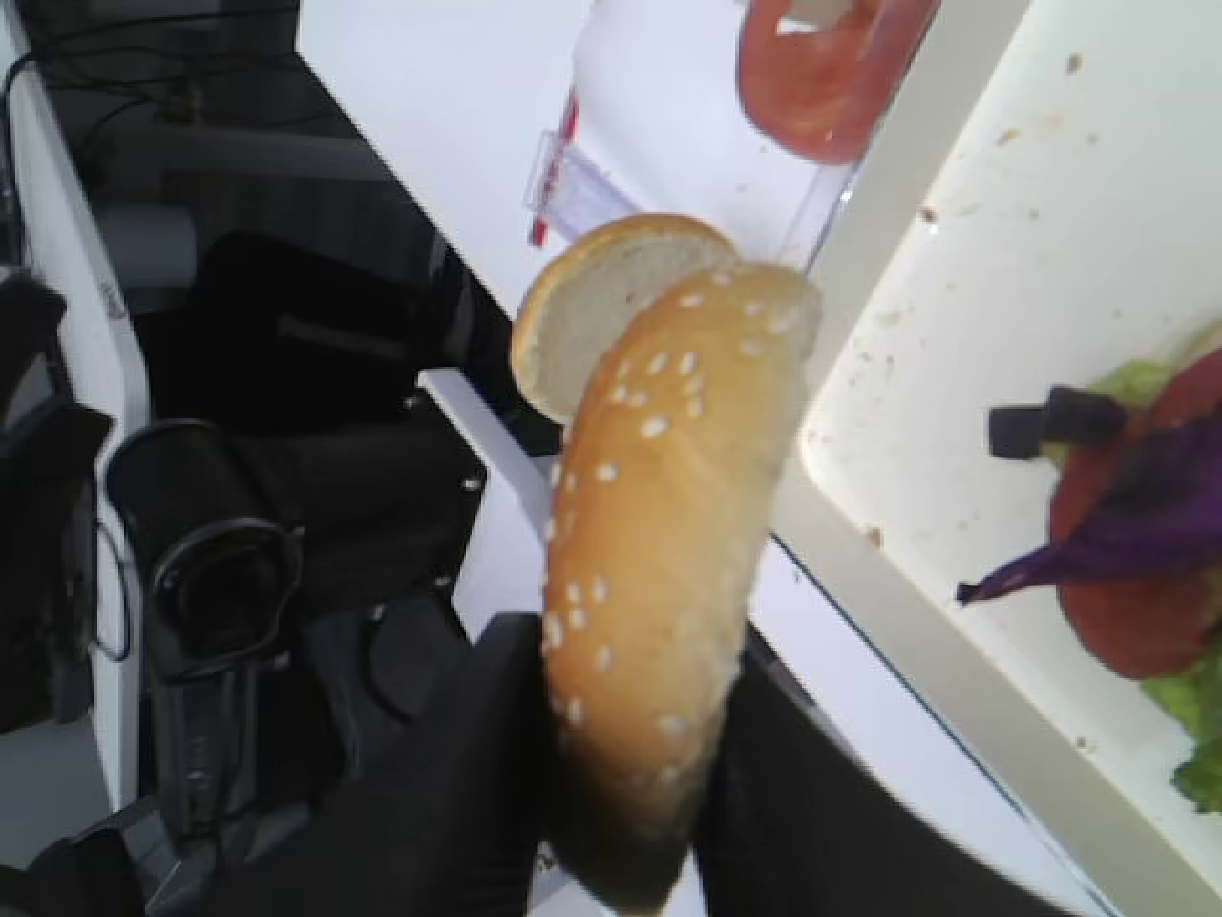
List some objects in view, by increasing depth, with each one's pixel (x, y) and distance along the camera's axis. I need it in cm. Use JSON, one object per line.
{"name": "purple cabbage leaf", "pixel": [1159, 511], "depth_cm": 18.5}
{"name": "red tomato slice", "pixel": [1146, 625], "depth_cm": 19.9}
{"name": "green lettuce leaf", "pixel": [1135, 384], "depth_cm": 21.6}
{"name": "black plastic part", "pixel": [1070, 415], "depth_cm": 22.5}
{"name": "white tray", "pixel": [1070, 234], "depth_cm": 24.5}
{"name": "black plastic part", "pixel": [1014, 432], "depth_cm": 26.1}
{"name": "clear red plastic part", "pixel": [821, 94], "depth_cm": 27.6}
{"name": "black plastic part", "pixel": [214, 560], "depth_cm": 39.8}
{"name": "black plastic part", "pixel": [71, 692], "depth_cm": 99.2}

